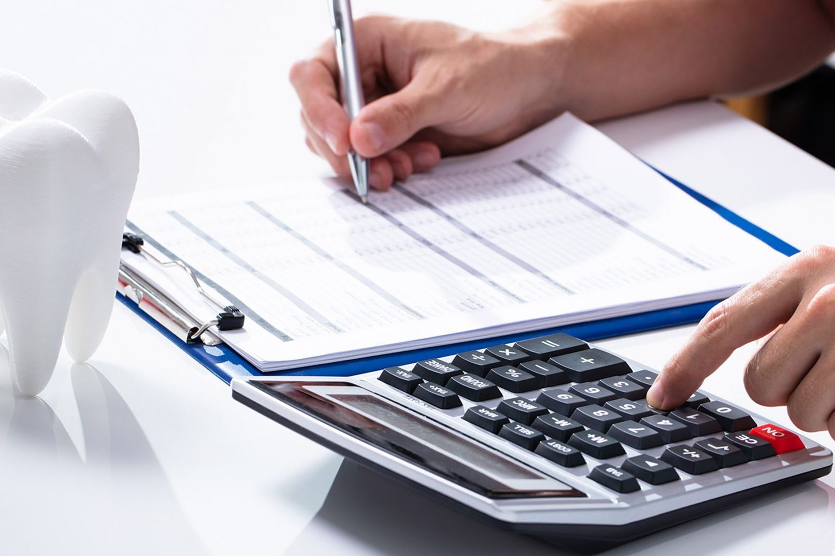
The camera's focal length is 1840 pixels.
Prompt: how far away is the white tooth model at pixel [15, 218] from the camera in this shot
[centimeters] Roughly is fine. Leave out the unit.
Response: 67

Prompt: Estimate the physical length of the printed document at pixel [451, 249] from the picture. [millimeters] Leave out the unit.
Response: 294

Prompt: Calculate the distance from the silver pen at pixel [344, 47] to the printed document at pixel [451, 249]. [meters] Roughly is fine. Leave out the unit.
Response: 0.15

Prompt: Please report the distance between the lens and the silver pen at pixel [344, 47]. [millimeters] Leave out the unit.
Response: 951

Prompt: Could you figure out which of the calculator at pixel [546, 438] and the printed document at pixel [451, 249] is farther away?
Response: printed document

